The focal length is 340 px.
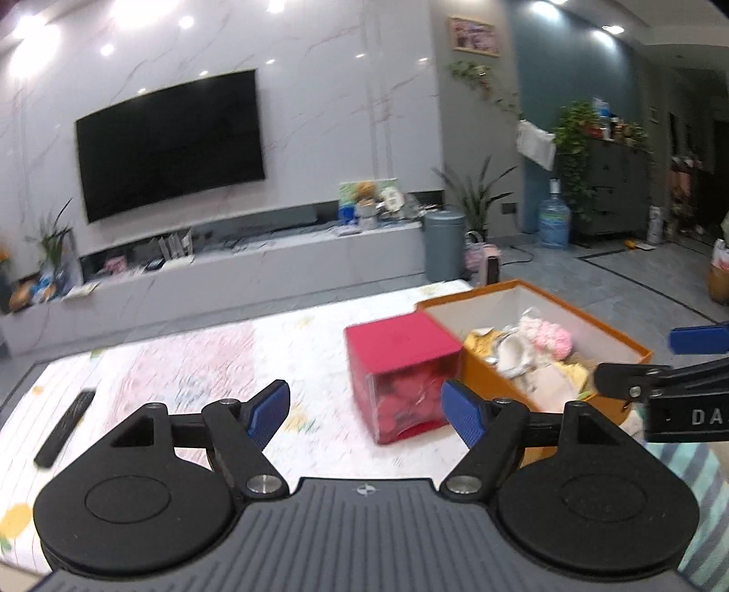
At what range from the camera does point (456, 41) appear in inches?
68.43

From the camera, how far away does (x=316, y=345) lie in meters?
0.616

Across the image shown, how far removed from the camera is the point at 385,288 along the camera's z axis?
1.906m

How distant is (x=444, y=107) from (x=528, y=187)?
0.917 metres

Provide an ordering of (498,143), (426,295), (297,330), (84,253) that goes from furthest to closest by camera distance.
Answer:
(498,143), (84,253), (426,295), (297,330)

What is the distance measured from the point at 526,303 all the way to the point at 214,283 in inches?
63.87

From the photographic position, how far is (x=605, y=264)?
1947 mm

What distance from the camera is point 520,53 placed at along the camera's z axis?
1824 mm

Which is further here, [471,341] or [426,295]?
[426,295]

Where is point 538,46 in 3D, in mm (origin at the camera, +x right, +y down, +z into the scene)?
(1356, -2013, 1811)

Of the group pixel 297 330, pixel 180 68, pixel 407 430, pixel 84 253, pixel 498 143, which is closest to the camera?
pixel 407 430

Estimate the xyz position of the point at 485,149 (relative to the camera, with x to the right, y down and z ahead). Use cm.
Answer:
(84.2, -107.9, 209.3)

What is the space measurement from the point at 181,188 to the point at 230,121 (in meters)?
0.458

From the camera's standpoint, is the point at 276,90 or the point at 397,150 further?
the point at 397,150

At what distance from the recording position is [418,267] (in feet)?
6.642

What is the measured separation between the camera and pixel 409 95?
183.0 cm

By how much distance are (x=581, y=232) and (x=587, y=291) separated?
1.012 meters

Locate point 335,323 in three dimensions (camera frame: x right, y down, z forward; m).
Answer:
(-0.060, 0.039, 0.691)

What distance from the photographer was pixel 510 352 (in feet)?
1.191

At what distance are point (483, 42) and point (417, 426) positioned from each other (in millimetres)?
2558

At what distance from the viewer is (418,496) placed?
0.193 ft

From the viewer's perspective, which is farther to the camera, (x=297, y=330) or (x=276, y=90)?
(x=276, y=90)

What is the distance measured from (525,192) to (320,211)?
1564 mm
